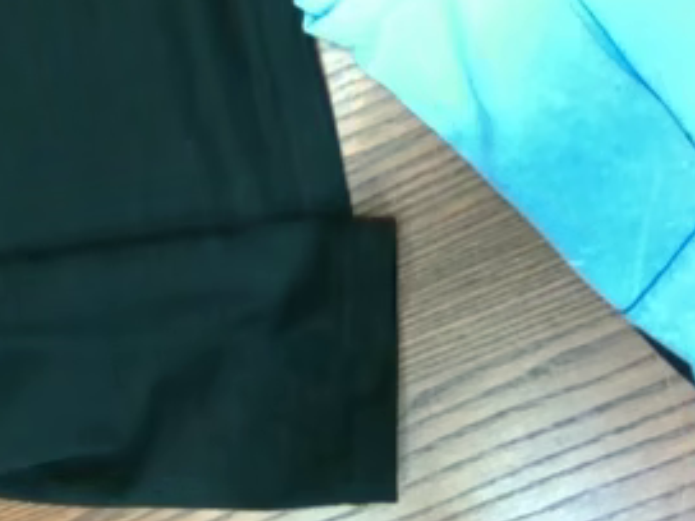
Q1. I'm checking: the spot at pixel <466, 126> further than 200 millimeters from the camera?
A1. yes

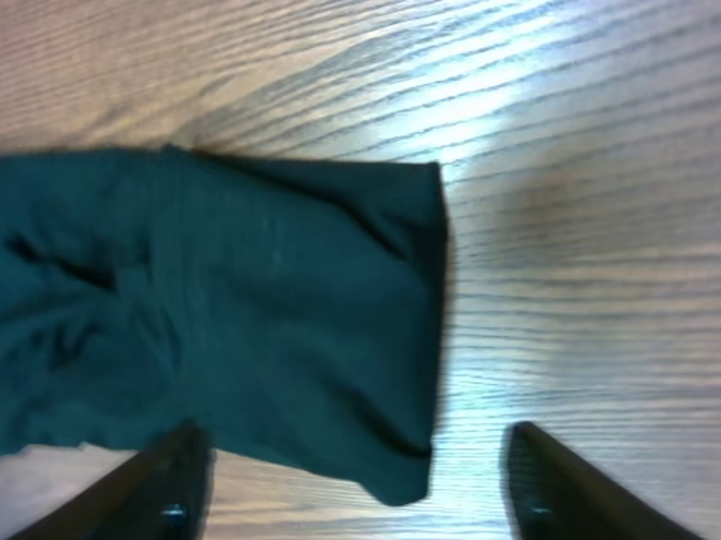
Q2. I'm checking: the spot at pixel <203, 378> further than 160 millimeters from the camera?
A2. yes

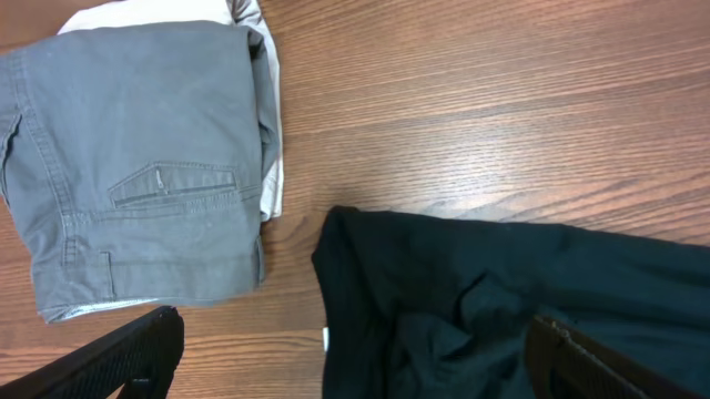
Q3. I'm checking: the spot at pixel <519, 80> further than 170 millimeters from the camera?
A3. yes

